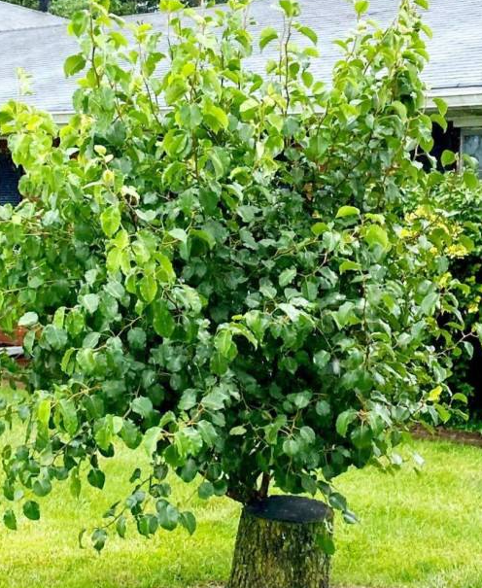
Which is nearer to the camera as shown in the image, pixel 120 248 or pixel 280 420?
pixel 120 248

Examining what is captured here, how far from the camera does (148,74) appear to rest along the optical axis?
11.5ft

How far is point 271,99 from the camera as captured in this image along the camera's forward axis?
3.40 meters

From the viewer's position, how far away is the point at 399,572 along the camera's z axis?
477cm

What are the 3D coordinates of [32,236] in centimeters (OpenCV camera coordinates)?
(-73, -20, 353)

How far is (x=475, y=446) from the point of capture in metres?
7.76

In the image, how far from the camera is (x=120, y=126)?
11.6 feet

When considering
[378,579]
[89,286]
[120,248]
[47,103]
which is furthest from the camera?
[47,103]

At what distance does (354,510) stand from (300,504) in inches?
68.2

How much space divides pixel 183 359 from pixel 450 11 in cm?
989

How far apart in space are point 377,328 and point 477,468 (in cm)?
371

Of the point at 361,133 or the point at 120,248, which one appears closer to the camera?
the point at 120,248

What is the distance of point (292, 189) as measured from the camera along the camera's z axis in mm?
3815

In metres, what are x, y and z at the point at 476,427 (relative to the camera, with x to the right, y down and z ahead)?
(1.92, 1.09, 8.26)

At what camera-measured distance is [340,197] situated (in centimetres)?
384

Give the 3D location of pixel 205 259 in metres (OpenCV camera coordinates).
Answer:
(-0.12, -0.12, 3.54)

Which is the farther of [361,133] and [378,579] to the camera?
[378,579]

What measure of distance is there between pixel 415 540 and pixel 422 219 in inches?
79.1

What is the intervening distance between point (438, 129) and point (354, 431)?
665cm

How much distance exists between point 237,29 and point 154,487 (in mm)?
1624

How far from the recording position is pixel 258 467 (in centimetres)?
373

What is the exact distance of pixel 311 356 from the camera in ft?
12.0

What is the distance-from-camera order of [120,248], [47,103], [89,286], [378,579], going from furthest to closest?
[47,103] → [378,579] → [89,286] → [120,248]
